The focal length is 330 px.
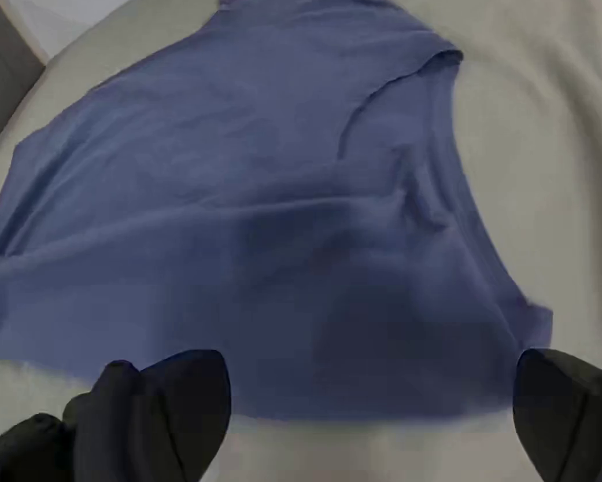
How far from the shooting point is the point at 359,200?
6.55 inches

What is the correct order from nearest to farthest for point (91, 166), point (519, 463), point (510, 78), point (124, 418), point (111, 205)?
1. point (124, 418)
2. point (519, 463)
3. point (510, 78)
4. point (111, 205)
5. point (91, 166)

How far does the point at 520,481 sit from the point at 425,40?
0.282m

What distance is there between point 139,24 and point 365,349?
0.714 metres

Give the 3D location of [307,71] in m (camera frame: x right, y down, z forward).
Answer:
(0.001, -0.133, 0.238)

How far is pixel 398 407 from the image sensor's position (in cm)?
12.3

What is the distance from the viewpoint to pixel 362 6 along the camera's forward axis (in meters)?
0.265

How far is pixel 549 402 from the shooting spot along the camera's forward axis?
69 mm

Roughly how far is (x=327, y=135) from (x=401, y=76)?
0.226 feet

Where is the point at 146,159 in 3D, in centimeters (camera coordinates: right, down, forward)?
(-13.5, -6.5, 26.2)

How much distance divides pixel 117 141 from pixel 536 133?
363 mm

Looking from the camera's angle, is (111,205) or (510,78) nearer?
(510,78)

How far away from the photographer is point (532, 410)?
77 mm

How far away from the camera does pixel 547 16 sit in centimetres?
18.7

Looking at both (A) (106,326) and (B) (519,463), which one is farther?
(A) (106,326)

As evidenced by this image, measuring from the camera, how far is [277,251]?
0.173 meters

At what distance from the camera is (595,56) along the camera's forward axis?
6.01 inches

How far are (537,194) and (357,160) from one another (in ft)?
0.331

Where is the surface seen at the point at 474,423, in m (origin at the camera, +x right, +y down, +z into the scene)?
(0.067, 0.078, 0.109)

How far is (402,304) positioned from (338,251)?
4.0 centimetres

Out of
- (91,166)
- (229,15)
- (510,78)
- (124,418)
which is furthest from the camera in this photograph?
(229,15)

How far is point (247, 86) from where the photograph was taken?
0.257m
